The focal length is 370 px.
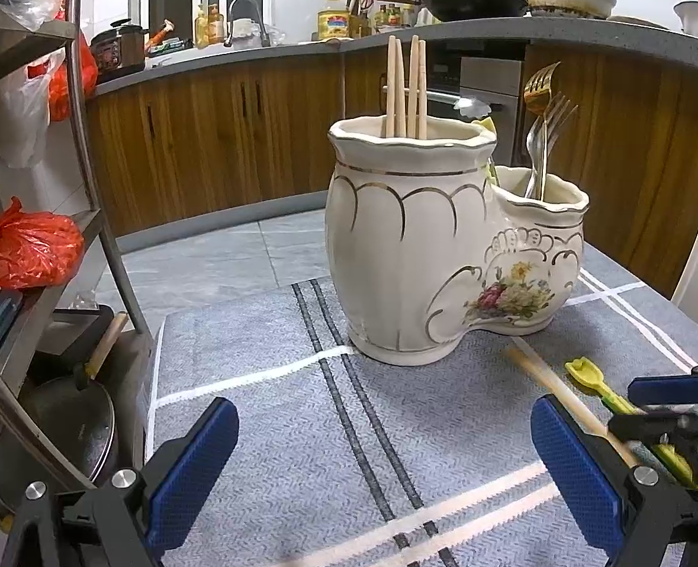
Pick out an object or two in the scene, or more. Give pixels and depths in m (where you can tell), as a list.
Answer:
- countertop (505, 32): 0.515 m
- metal rack (84, 140)

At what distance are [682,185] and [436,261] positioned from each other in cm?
44.2

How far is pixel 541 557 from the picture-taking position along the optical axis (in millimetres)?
108

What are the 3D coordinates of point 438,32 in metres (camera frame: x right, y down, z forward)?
(0.199, -0.606, 0.702)

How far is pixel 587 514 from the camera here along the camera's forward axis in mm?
60

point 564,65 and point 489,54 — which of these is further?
point 489,54

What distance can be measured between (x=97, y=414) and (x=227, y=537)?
1.800ft

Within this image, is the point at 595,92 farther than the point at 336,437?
Yes

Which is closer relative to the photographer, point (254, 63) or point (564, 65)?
point (564, 65)

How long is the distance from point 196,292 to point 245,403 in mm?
1123

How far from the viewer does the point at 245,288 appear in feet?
3.981

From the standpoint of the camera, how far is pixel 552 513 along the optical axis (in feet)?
0.412

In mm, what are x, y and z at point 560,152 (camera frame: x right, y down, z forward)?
(360, -233, 526)

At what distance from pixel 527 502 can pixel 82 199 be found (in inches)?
68.01

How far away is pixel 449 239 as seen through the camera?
0.162 m

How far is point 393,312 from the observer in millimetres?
185

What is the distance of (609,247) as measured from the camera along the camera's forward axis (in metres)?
0.472

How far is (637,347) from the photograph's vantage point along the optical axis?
210mm
